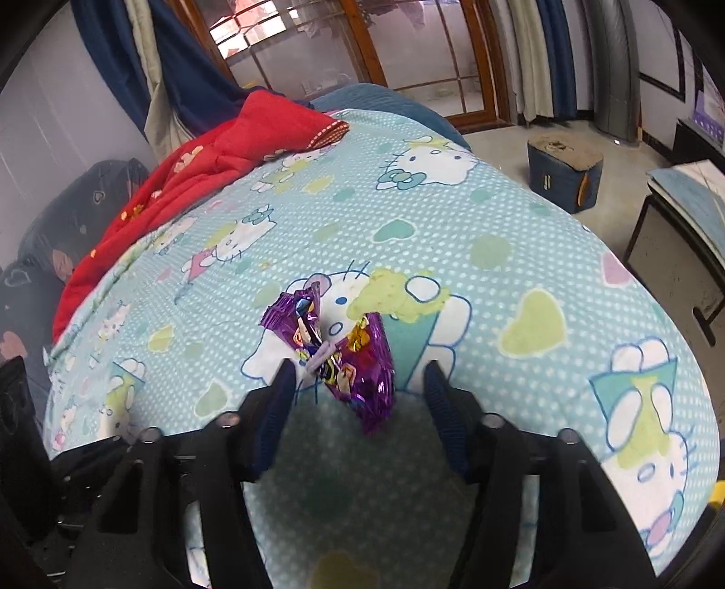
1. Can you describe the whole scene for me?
A black gripper reaches over a bed covered with a light blue cartoon-cat sheet, where a shiny purple wrapper is lying. A red blanket is heaped along the far left side of the bed. Behind it are blue and cream curtains, glass-paned doors and a small dark blue box-like stool on the floor.
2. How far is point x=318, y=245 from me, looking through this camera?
20.9 centimeters.
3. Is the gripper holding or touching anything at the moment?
No, its jaws are open and don't appear to be holding anything, though a shiny purple wrapper lies just ahead of them.
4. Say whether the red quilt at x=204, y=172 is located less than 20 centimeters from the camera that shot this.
No.
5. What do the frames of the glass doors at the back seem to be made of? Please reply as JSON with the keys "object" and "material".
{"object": "glass door frames", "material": "wood"}
